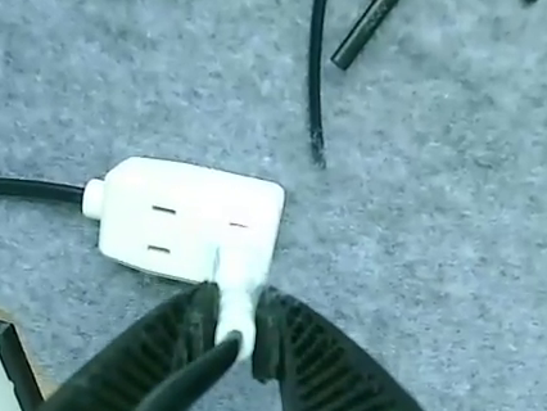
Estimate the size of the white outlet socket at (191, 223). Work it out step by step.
Physical size ≈ 5.7 cm
Edge pixels: (83, 200), (275, 241)
Apparent size = √((275 - 83)² + (241 - 200)²) = 196 px
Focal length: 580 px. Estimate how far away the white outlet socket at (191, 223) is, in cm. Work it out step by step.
Depth = focal length × physical size / apparent size = 580 × 5.7 / 196 = 16.9 cm
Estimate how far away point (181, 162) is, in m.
0.17
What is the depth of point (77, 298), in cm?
19.0
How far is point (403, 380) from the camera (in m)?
0.19
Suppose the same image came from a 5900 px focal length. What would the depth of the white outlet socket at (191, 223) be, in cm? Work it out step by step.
Depth = focal length × physical size / apparent size = 5900 × 5.7 / 196 = 171.6 cm
